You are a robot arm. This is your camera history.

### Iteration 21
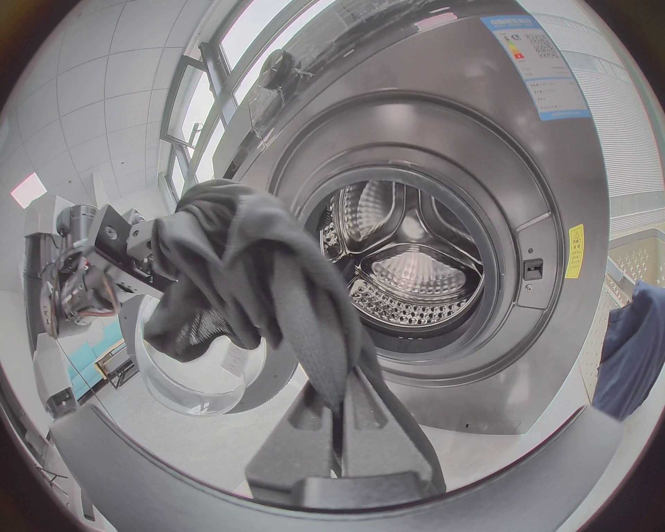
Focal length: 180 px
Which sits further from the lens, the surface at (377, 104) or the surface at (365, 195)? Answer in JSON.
{"value": "surface at (365, 195)"}

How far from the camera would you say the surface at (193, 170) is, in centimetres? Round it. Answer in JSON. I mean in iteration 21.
{"value_cm": 200}


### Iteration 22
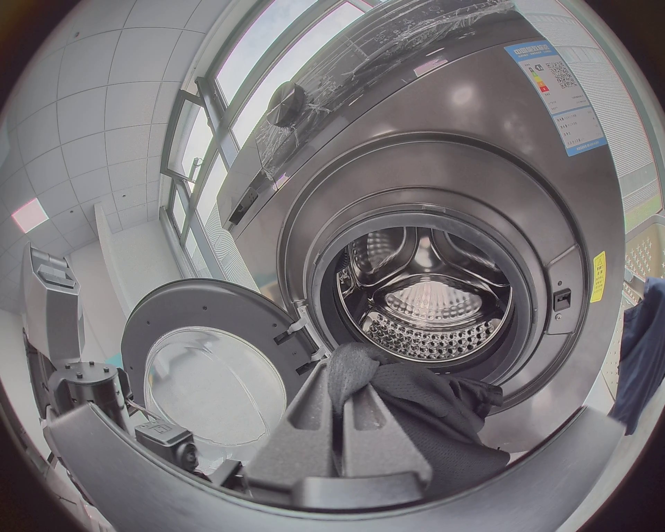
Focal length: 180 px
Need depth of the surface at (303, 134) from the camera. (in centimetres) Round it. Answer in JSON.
{"value_cm": 18}

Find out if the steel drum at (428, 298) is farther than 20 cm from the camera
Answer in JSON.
{"value": true}

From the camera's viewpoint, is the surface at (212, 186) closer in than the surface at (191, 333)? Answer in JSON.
{"value": false}

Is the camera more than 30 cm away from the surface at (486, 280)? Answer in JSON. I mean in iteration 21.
{"value": false}

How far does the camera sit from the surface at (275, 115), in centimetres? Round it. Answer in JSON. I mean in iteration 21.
{"value_cm": 20}

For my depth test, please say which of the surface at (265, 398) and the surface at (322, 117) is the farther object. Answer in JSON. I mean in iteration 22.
{"value": "surface at (265, 398)"}

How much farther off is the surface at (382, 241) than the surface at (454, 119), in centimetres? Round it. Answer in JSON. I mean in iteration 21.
{"value_cm": 41}

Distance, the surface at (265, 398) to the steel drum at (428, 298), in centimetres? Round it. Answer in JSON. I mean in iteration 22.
{"value_cm": 48}

